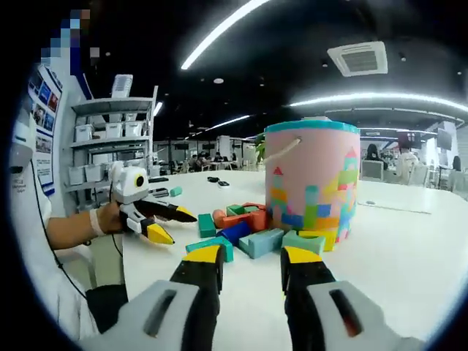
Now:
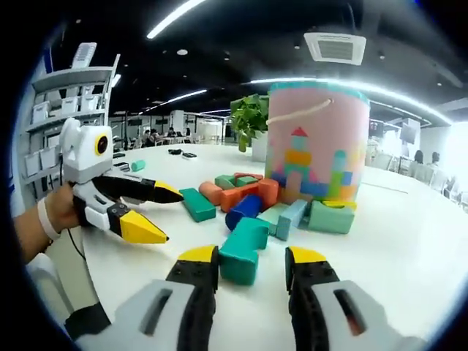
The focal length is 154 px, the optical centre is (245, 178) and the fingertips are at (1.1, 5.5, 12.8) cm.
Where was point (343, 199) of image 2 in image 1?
[321, 229]
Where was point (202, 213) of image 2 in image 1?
[205, 232]
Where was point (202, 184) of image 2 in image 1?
[214, 211]
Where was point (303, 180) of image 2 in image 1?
[283, 212]
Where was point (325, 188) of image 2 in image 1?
[301, 219]
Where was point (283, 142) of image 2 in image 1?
[270, 180]
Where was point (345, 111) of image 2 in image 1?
[316, 148]
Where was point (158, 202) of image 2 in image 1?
[179, 221]
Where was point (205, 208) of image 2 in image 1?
[207, 228]
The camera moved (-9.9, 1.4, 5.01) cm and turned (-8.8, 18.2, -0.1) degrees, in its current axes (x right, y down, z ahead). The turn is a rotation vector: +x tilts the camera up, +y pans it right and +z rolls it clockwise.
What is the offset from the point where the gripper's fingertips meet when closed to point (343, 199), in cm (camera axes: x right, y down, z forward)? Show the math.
In image 1: (321, 229)
Lens distortion: too large to triangulate
Depth ≈ 19.4 cm
Right of the camera ≈ 14.5 cm
Down from the camera ≈ 3.1 cm
Offset = (right, down, depth) - fingertips = (14.5, 3.1, 19.4) - (1.1, 5.5, 12.8) = (13.4, -2.4, 6.6) cm
Would closing now pinch that exact spot? no
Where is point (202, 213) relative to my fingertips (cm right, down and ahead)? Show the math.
In image 1: (205, 232)
Lens distortion: small
Corrected for the turn = (205, 232) rotated by (8.8, -18.2, 0.1) degrees = (149, 212)
Disparity in x = 149 - 202 = -53 px
Pixels from centre = 149 - 245 = -96 px
Depth = (focal length · move right - pixels from centre · move ahead) / disparity = (154 · (-9.9) - (-96) · 5.01) / (-53) = (-1524.6 - (-480.96)) / (-53) = -1043.64 / (-53) = 19.7 cm
Right of the camera ≈ -5.7 cm
Down from the camera ≈ 4.8 cm
Offset = (right, down, depth) - fingertips = (-5.7, 4.8, 19.7) - (1.1, 5.5, 12.8) = (-6.8, -0.7, 6.9) cm
Would closing now pinch that exact spot? no
